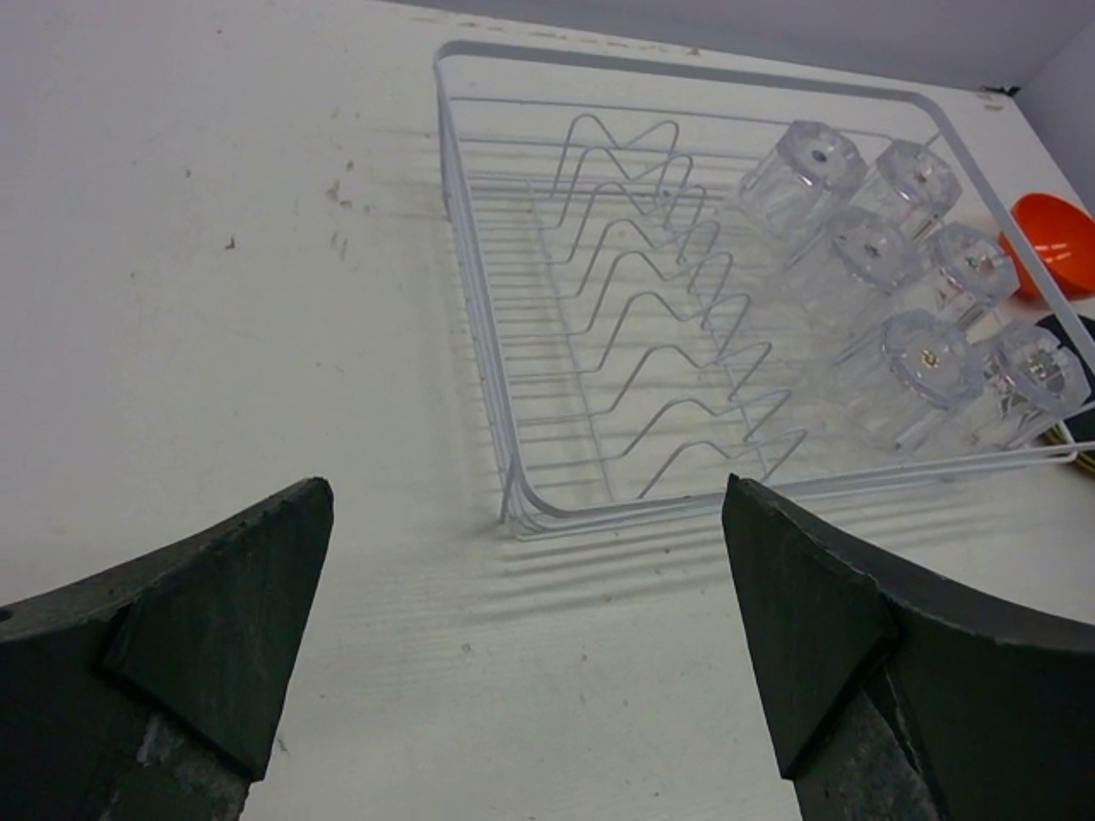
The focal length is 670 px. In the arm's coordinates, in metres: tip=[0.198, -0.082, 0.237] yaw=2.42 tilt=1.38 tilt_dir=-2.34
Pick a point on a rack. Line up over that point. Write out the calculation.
Rack: pixel (640, 375)
Spot straight below the gripper: (427, 686)
Error right in the picture ≈ 0.127 m
Error up in the picture ≈ 0.207 m
Picture right, in the arm's axes = (cos(yaw), sin(yaw)) = (cos(2.42), sin(2.42)) = (-0.751, 0.661)
Picture up, in the arm's axes = (-sin(yaw), cos(yaw)) = (-0.661, -0.751)
Move = error right × picture right + error up × picture up = 0.127 × (-0.751, 0.661) + 0.207 × (-0.661, -0.751) = (-0.232, -0.072) m
Target = tip + move = (0.198, -0.082) + (-0.232, -0.072) = (-0.034, -0.154) m
Length of the move = √((-0.232)² + (-0.072)²) = 0.243 m
Lined up before the move (within 0.02 m)? 0.243 ≥ 0.02, so no
